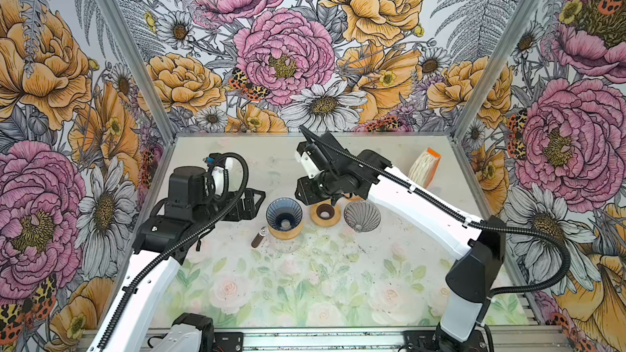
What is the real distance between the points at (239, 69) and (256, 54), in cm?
8.5
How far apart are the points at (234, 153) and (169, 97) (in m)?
0.69
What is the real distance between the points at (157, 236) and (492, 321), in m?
0.85
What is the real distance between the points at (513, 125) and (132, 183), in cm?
125.5
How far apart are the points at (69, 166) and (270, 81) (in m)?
0.65
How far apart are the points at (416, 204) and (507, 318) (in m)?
0.58
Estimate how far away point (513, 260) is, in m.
0.95
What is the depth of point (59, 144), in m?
0.71
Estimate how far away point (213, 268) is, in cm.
89.0
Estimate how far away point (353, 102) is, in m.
1.15
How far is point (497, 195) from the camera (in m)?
1.04
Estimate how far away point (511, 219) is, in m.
0.97
